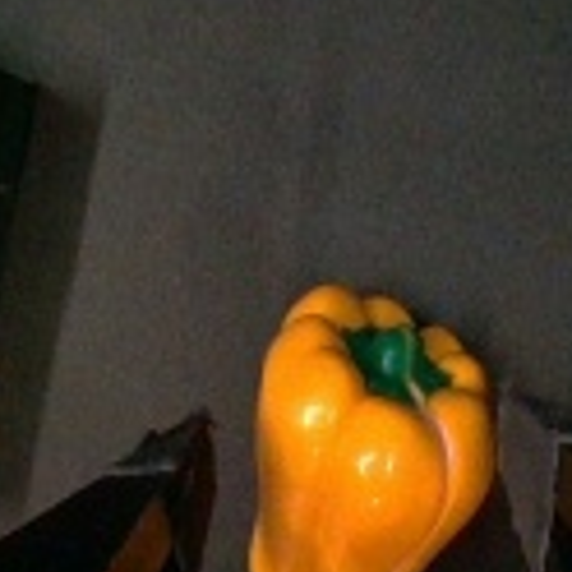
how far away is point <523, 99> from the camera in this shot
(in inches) ~7.2 in.
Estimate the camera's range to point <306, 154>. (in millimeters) ~191 mm.
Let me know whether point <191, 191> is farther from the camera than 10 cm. Yes.
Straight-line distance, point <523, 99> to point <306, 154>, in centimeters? ~5.6 cm.
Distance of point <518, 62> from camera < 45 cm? Yes.
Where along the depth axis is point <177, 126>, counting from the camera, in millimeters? ~196 mm.
